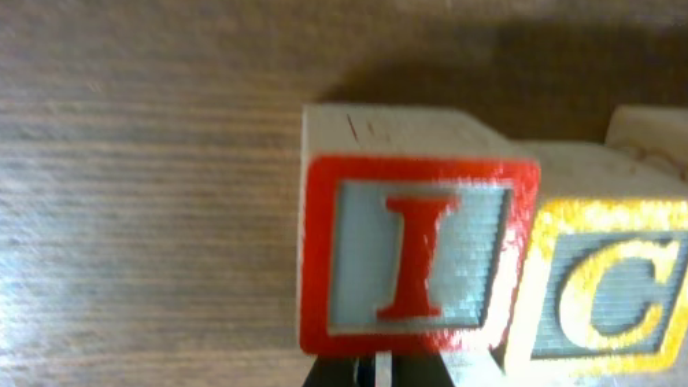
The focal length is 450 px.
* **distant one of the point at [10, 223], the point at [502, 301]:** point at [10, 223]
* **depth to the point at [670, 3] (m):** 0.078
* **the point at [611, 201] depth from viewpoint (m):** 0.058
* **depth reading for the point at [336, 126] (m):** 0.065
